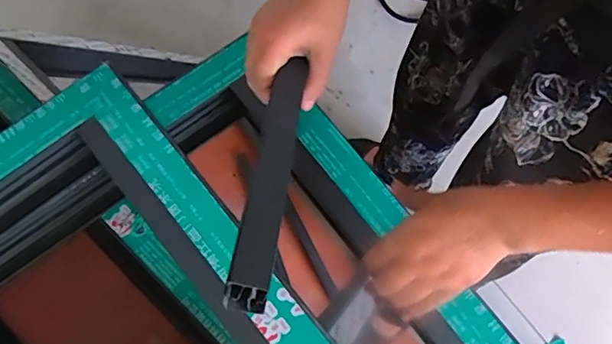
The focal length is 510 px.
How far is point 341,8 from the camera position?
1.479 ft

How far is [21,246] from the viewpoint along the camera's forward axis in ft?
1.966

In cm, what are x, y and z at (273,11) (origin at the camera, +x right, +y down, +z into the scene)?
(-2.9, -14.1, 44.9)

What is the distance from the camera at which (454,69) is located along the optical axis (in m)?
0.715

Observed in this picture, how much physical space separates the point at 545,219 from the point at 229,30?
4.286 feet

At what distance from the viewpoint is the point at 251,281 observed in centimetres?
32.2

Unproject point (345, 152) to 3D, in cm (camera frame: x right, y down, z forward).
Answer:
(4.4, -2.2, 57.5)

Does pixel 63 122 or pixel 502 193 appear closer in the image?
pixel 502 193

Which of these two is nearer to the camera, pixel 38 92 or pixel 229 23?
pixel 38 92

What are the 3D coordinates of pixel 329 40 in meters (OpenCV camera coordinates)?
(0.021, -0.116, 0.454)

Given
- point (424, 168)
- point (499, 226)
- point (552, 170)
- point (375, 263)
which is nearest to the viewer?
point (499, 226)

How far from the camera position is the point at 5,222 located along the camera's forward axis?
1.802 feet

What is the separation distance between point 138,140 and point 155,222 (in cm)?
13.8

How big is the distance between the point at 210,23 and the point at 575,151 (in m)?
1.208

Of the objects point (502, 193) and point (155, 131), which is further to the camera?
point (155, 131)

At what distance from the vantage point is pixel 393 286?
1.539 ft

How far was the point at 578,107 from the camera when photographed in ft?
1.575

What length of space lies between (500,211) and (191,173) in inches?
11.22

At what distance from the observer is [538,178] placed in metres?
0.573

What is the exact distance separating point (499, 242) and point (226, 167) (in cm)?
99.2

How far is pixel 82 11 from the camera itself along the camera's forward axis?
1.561 meters

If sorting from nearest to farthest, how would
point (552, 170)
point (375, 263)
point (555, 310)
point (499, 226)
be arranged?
point (499, 226) < point (375, 263) < point (552, 170) < point (555, 310)
